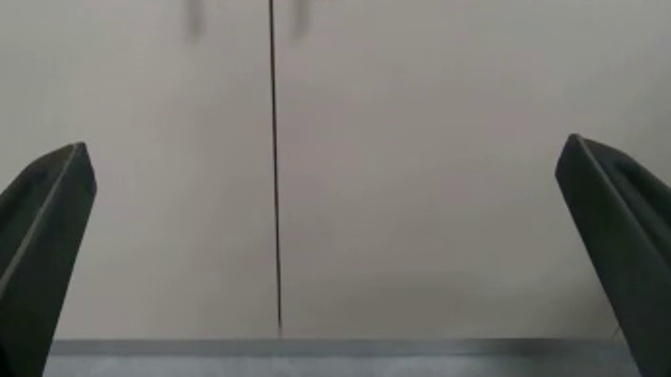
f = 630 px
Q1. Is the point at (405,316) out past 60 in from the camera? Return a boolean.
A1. False

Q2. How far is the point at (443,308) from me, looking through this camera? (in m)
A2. 0.707 m

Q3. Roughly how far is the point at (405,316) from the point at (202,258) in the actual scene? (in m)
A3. 0.240 m

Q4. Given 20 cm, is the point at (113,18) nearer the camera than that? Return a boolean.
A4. False

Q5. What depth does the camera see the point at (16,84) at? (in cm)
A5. 46.8 cm

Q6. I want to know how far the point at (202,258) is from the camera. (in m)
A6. 0.612 m

